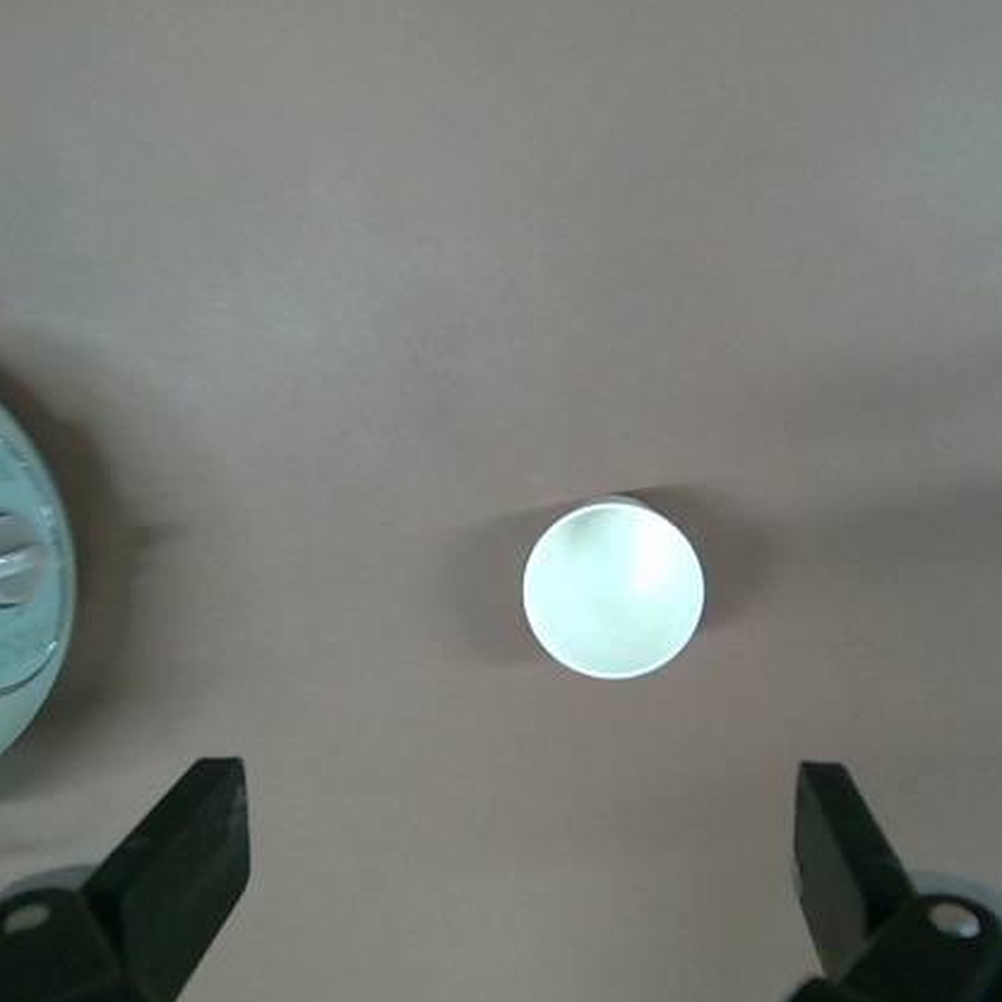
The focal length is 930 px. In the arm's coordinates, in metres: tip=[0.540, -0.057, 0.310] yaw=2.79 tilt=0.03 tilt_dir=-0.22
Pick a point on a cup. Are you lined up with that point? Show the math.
Cup: at (611, 575)
Spot straight below the gripper: (575, 527)
Error right in the image ≈ 0.018 m
Error up in the image ≈ -0.025 m
Image right, in the arm's axes = (cos(yaw), sin(yaw)) = (cos(2.79), sin(2.79)) = (-0.939, 0.344)
Image up, in the arm's axes = (-sin(yaw), cos(yaw)) = (-0.344, -0.939)
Move = error right · image right + error up · image up = 0.018 · (-0.939, 0.344) + (-0.025) · (-0.344, -0.939) = (-0.008, 0.030) m
Goal = tip + move = (0.540, -0.057) + (-0.008, 0.030) = (0.532, -0.027) m
Length of the move = √((-0.008)² + 0.030²) = 0.031 m
Lined up (within 0.02 m)? 0.031 ≥ 0.02, so no
